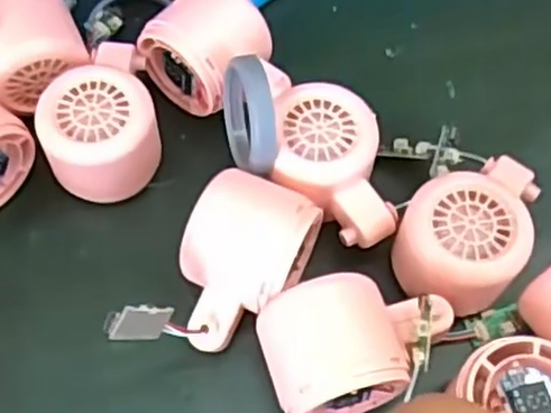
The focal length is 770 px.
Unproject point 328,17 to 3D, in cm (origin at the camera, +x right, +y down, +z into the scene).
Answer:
(3.2, -11.5, 47.1)

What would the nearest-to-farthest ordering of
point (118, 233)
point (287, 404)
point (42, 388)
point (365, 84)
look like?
point (287, 404) < point (42, 388) < point (118, 233) < point (365, 84)

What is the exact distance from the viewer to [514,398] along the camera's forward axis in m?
0.318

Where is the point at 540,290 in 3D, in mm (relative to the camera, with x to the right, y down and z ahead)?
(119, 38, 351)

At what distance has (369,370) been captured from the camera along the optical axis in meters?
0.324

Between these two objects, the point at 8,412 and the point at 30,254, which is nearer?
the point at 8,412

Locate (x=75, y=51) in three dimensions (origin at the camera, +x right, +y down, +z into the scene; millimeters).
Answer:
(-107, -84, 412)

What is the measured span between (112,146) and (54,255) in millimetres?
68

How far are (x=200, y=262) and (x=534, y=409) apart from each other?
6.07 inches

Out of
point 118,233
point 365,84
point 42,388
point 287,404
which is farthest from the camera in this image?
point 365,84

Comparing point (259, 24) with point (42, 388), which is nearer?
point (42, 388)

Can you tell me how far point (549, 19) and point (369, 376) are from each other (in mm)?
274

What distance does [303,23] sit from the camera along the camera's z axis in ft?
1.532

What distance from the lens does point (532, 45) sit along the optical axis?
471 millimetres

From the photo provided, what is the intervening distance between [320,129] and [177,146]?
90 mm

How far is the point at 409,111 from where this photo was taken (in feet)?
1.442

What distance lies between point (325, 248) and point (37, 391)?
15.9 centimetres

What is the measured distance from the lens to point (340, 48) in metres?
0.463

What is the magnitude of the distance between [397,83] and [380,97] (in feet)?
0.047

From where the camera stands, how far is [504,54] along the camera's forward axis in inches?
18.44

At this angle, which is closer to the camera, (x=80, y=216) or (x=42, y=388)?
(x=42, y=388)

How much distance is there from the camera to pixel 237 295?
0.355 m

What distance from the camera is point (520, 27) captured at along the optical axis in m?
0.478
